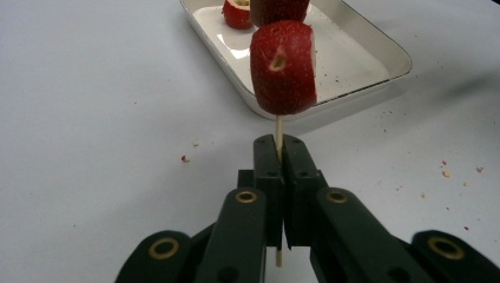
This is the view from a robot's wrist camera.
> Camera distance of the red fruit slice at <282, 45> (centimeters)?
7.6 cm.
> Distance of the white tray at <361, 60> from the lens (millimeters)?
About 215 mm from the camera.
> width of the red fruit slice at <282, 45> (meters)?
Just about 0.019 m.
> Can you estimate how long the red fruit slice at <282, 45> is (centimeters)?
It's 2.8 cm long.
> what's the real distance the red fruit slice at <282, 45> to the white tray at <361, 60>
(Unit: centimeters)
Roughly 16.8 cm.
